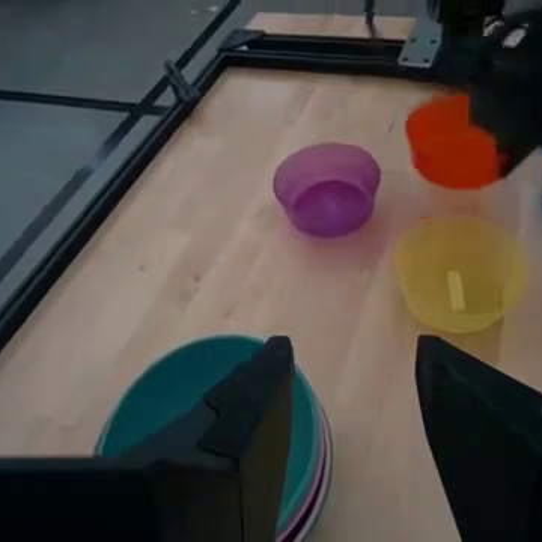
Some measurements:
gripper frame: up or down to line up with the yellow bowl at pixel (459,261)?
down
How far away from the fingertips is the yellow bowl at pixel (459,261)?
around 15.9 in
